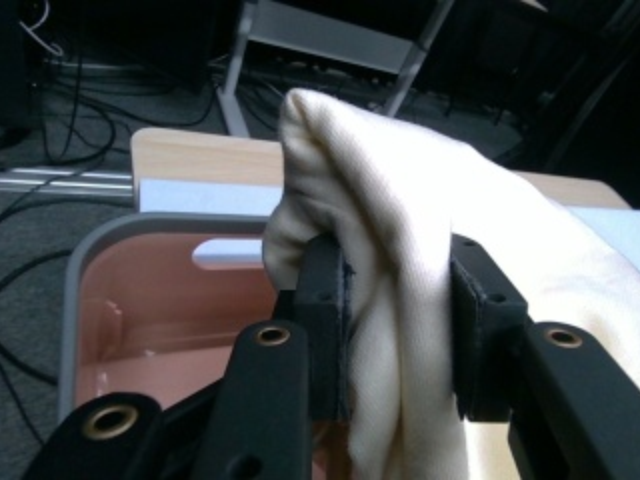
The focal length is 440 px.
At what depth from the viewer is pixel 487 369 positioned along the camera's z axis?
2.95 inches

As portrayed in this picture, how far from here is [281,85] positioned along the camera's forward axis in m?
1.920

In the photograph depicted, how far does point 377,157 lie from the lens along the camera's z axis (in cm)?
9.2

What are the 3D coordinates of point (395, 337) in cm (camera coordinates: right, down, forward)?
(1.6, 2.0, 8.8)

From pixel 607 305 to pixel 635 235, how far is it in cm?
61.2

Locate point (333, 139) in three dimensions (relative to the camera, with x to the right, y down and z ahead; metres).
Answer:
(0.003, -0.022, 0.095)

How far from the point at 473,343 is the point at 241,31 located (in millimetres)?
1651

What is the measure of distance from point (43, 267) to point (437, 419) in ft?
3.825

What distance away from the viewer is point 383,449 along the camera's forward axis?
87 mm

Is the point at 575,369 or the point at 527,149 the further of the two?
the point at 527,149

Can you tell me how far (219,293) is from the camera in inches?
10.36

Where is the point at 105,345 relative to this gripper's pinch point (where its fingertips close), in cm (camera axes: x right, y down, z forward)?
(-13.3, 4.9, 12.8)

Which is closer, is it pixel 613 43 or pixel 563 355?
pixel 563 355

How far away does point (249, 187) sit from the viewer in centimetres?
39.0

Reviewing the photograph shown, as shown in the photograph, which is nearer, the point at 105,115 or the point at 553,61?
the point at 105,115

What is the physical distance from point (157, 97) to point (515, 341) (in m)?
1.719

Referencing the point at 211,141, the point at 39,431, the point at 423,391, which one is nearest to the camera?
the point at 423,391

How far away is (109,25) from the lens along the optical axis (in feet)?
4.679

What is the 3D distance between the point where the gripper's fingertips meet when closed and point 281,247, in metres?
0.030

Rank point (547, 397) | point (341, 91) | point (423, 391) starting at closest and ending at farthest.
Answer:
point (547, 397), point (423, 391), point (341, 91)

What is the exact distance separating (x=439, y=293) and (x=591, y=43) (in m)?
1.710

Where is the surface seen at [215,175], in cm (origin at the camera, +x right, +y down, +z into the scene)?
(-9.8, -6.1, 41.8)

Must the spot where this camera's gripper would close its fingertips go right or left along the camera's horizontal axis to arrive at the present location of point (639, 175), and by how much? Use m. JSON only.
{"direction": "right", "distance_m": 1.020}

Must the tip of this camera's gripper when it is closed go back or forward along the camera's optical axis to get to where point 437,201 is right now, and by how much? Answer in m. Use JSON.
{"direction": "back", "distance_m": 0.021}

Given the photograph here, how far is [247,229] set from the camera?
23.3 cm

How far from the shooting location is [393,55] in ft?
5.960

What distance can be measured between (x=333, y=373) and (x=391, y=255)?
0.088 feet
